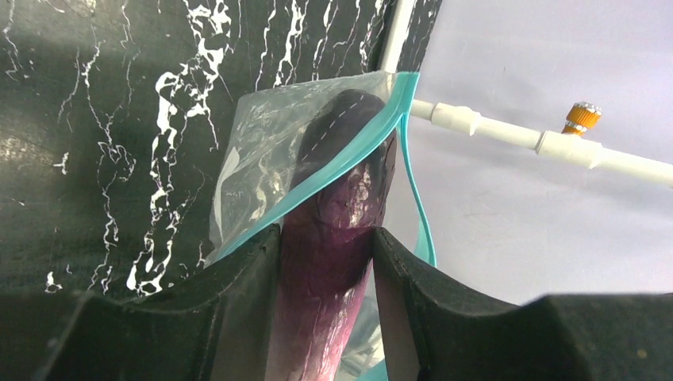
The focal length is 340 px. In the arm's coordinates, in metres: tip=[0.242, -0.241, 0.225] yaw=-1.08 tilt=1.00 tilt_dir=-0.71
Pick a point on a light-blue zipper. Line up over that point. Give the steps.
Light-blue zipper: at (349, 159)
Going straight down, the gripper lands at: (324, 234)
Error right in the picture ≈ 0.008 m
Error up in the picture ≈ 0.034 m
Picture right, in the arm's axes = (cos(yaw), sin(yaw)) = (cos(-1.08), sin(-1.08)) = (0.471, -0.882)
Picture up, in the arm's axes = (-sin(yaw), cos(yaw)) = (0.882, 0.471)
Move = error right × picture right + error up × picture up = 0.008 × (0.471, -0.882) + 0.034 × (0.882, 0.471) = (0.034, 0.009) m
Target = tip + move = (0.242, -0.241) + (0.034, 0.009) = (0.276, -0.232) m
Distance to move = √(0.034² + 0.009²) = 0.035 m
Lined up before the move (within 0.02 m)? 0.035 ≥ 0.02, so no
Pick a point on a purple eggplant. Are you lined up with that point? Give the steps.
Purple eggplant: at (337, 215)
Going straight down, the gripper lands at: (324, 234)
Error right in the picture ≈ -0.004 m
Error up in the picture ≈ 0.016 m
Picture right, in the arm's axes = (cos(yaw), sin(yaw)) = (cos(-1.08), sin(-1.08)) = (0.471, -0.882)
Picture up, in the arm's axes = (-sin(yaw), cos(yaw)) = (0.882, 0.471)
Move = error right × picture right + error up × picture up = -0.004 × (0.471, -0.882) + 0.016 × (0.882, 0.471) = (0.012, 0.011) m
Target = tip + move = (0.242, -0.241) + (0.012, 0.011) = (0.254, -0.230) m
Distance to move = √(0.012² + 0.011²) = 0.016 m
Lined up (within 0.02 m)? 0.016 < 0.02, so yes
